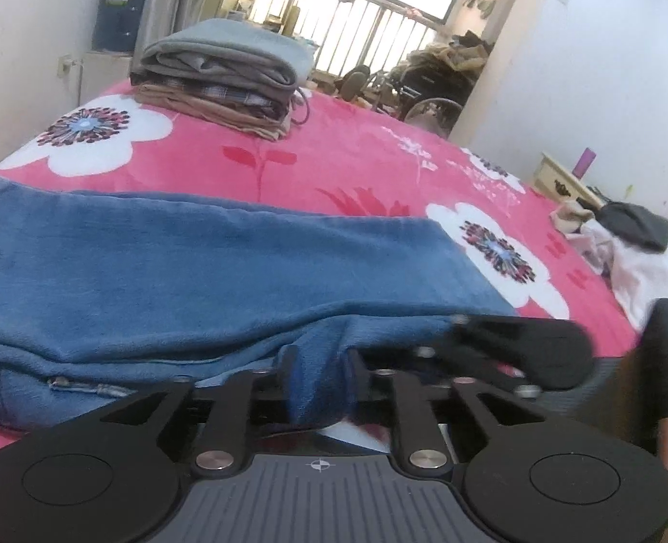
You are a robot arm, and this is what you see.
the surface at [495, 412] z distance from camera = 80 millimeters
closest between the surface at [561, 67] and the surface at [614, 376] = the surface at [614, 376]
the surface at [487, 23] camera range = 2007 millimeters
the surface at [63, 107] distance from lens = 1057 millimeters
